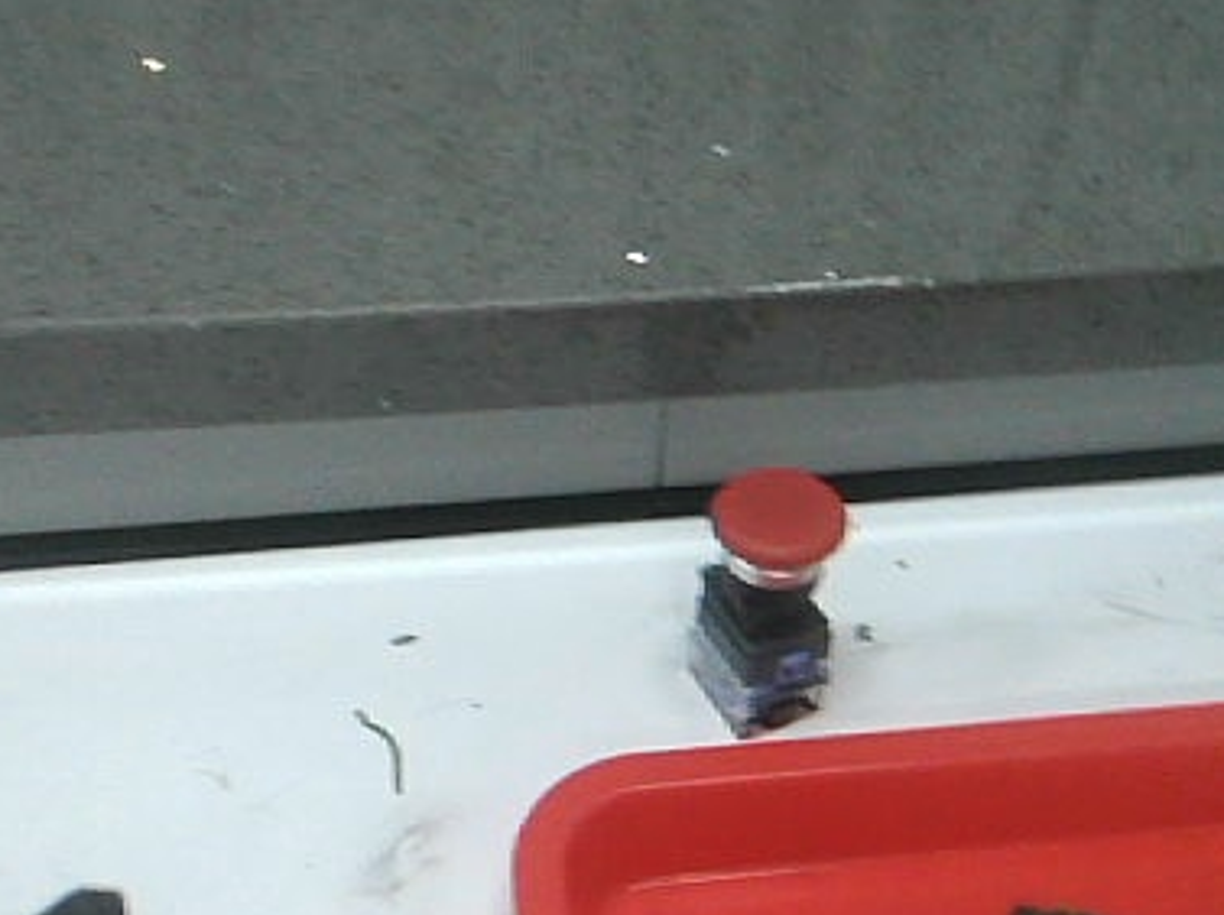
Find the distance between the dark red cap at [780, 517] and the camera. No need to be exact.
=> Around 44 cm.
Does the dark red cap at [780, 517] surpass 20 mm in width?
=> Yes
